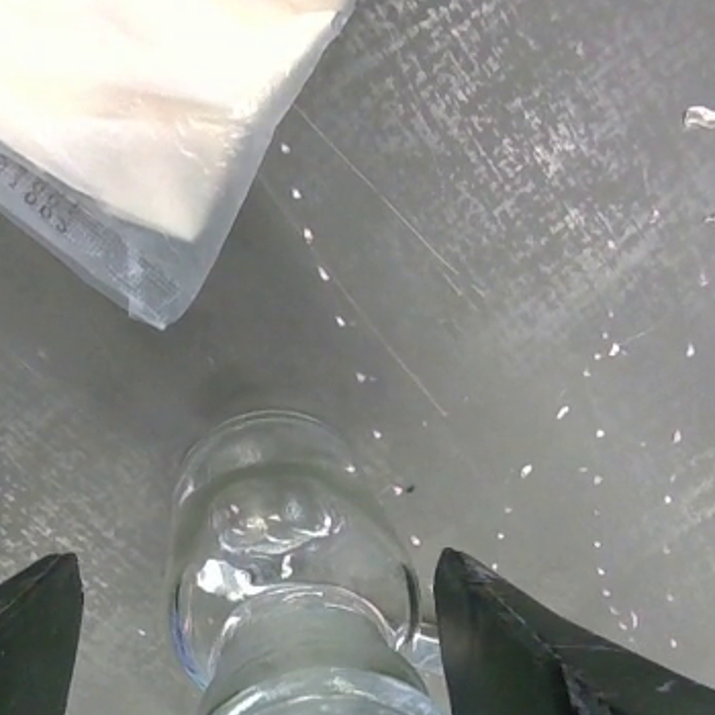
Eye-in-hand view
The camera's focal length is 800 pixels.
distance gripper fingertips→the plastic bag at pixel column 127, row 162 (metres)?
The plastic bag at pixel column 127, row 162 is 0.078 meters away.
